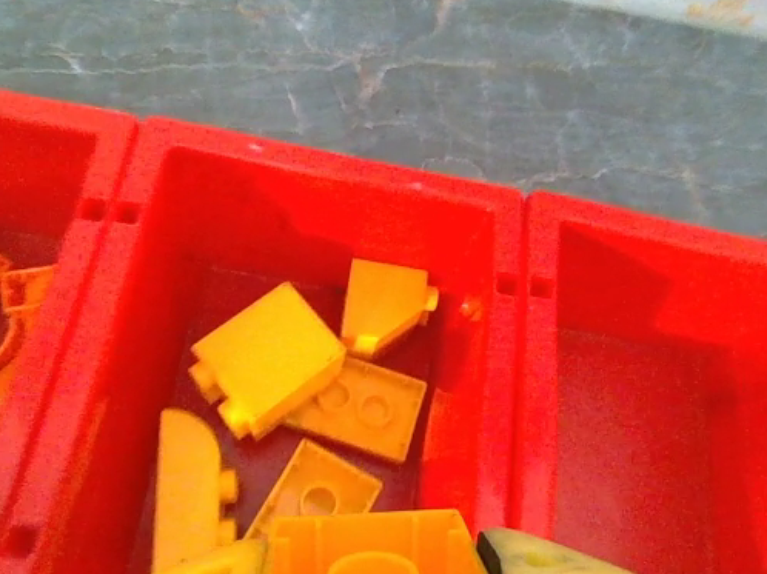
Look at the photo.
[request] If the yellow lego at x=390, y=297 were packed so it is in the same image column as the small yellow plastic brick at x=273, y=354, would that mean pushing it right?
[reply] No.
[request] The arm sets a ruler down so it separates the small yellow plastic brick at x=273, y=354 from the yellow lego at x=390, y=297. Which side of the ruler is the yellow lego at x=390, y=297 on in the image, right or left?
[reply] Right.
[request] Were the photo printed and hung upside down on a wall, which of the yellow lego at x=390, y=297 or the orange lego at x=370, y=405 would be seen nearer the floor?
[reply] The yellow lego.
